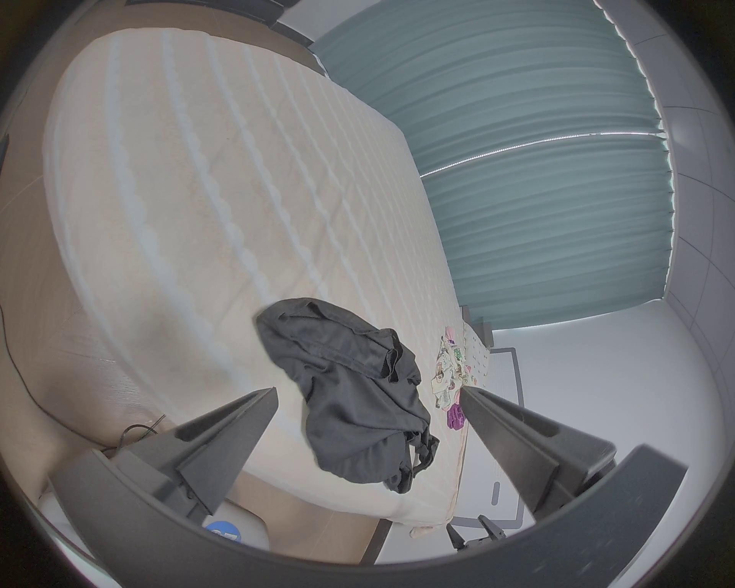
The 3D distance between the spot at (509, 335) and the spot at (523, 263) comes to 75.9 cm.
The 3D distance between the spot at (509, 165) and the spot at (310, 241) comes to 168.6 cm.
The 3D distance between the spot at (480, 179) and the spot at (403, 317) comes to 144.9 cm.
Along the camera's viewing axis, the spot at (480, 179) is 127.5 cm out.
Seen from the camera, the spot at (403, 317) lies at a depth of 50.6 cm.
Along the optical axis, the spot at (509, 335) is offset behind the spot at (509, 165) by 62.7 cm.
